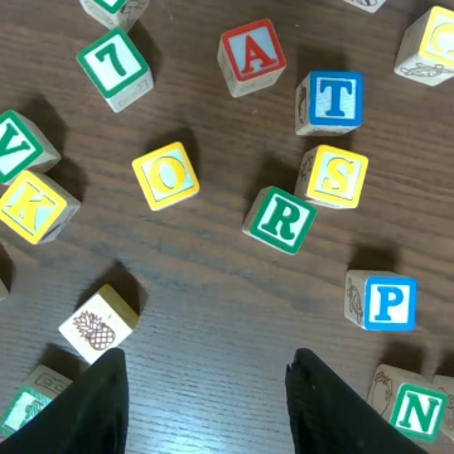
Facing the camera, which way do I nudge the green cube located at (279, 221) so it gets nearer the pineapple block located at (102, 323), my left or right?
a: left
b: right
b
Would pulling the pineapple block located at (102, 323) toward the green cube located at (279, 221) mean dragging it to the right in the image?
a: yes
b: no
a
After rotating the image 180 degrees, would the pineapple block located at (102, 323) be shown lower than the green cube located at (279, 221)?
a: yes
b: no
b
